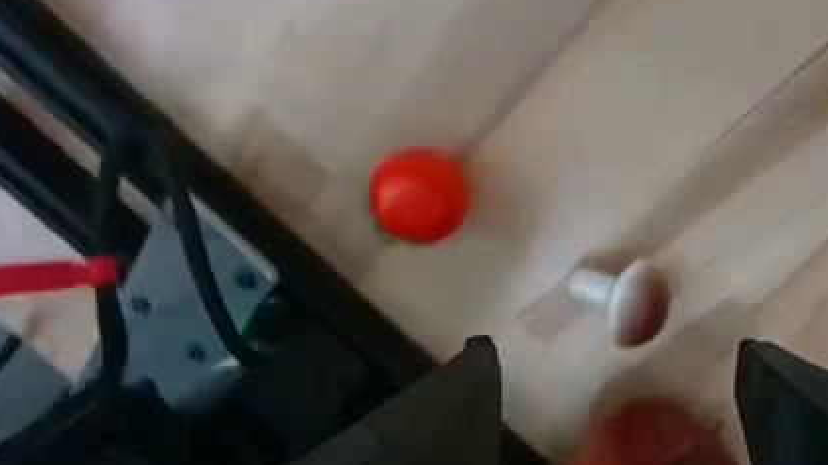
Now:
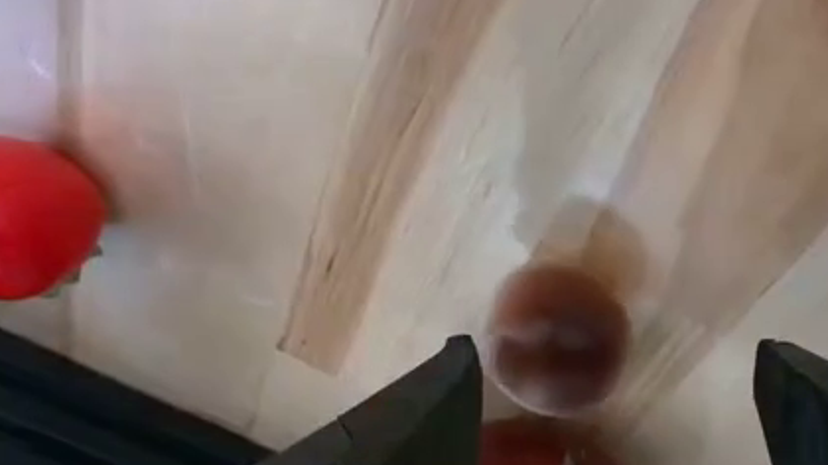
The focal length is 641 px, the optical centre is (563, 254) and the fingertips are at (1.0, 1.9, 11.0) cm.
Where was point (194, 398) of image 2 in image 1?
[431, 336]
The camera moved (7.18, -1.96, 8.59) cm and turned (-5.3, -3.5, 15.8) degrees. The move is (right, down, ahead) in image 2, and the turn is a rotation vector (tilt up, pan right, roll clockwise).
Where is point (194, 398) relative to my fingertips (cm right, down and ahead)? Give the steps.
Match in image 1: (431, 336)
Lens distortion: small
Without the rotation = (431, 336) rotated by (5.3, 3.5, -15.8) degrees = (491, 303)
Parallax in x = 491 − 194 = 297 px
Pixels from centre = 491 − 563 = -72 px
Depth = (focal length × move right − pixels from centre × move ahead) ÷ parallax = (641 × 7.18 − (-72) × 8.59) ÷ 297 = (4602.38 − (-618.48)) ÷ 297 = 5220.86 ÷ 297 = 17.6 cm
Right of the camera ≈ -10.3 cm
Down from the camera ≈ 4.0 cm
From the fingertips = (right, down, depth) − fingertips = (-10.3, 4.0, 17.6) − (1.0, 1.9, 11.0) = (-11.3, 2.1, 6.6) cm
Between the fingers? no
